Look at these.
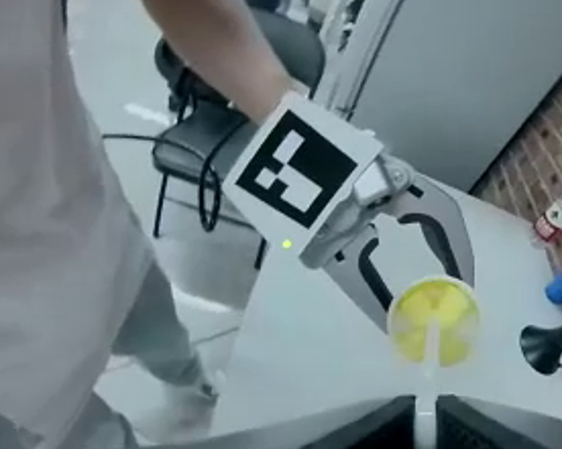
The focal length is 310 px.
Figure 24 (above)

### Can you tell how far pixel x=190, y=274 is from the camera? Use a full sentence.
Looking through the camera, pixel x=190, y=274 is about 1.277 m away.

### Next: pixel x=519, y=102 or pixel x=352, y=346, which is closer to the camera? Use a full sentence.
Pixel x=519, y=102 and pixel x=352, y=346 differ in depth, and the closer of them is pixel x=352, y=346.

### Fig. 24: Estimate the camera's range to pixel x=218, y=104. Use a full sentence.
Measured from the camera, pixel x=218, y=104 is 1.359 m away.

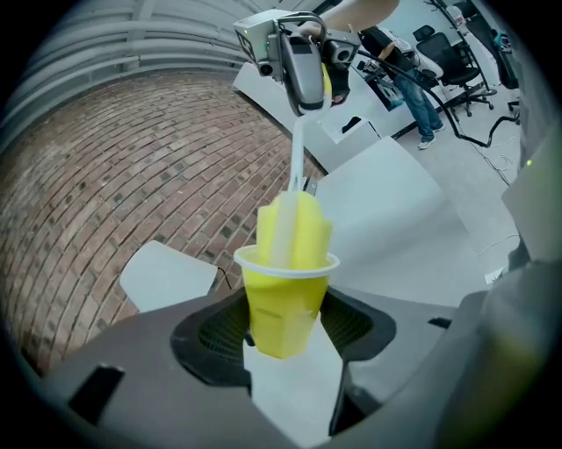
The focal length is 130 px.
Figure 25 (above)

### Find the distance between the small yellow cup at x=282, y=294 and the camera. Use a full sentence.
The small yellow cup at x=282, y=294 lies at roughly 0.085 m from the camera.

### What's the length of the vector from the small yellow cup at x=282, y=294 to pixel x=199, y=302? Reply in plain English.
Straight-line distance, the small yellow cup at x=282, y=294 to pixel x=199, y=302: 0.056 m.

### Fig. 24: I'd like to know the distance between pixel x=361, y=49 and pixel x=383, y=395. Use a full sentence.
The actual distance between pixel x=361, y=49 and pixel x=383, y=395 is close to 0.813 m.

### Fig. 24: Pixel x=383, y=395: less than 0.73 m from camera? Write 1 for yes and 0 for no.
1

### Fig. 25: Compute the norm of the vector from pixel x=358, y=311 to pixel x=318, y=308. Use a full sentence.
Pixel x=358, y=311 and pixel x=318, y=308 sit about 0.042 m from each other.

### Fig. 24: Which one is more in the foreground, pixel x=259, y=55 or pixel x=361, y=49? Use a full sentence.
In the comparison between pixel x=259, y=55 and pixel x=361, y=49, the closer to the camera is pixel x=259, y=55.

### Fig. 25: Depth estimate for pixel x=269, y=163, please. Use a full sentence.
The range from the camera to pixel x=269, y=163 is 0.856 m.

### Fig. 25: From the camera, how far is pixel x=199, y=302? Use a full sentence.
The camera sees pixel x=199, y=302 at a depth of 0.071 m.

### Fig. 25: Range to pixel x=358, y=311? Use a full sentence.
The range from the camera to pixel x=358, y=311 is 0.065 m.

